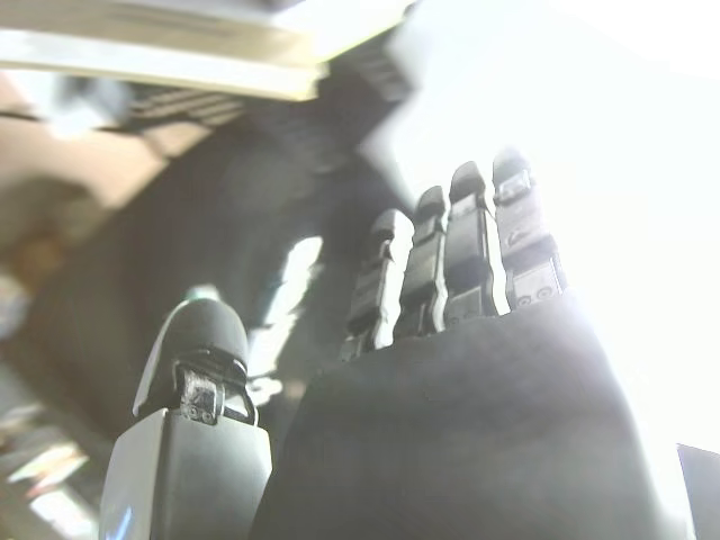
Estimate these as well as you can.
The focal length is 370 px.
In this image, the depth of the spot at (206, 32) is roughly 0.205 m.
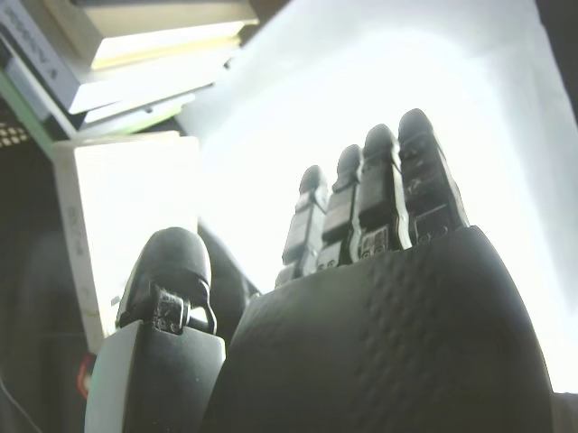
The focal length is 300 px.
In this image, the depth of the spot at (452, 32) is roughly 0.311 m.
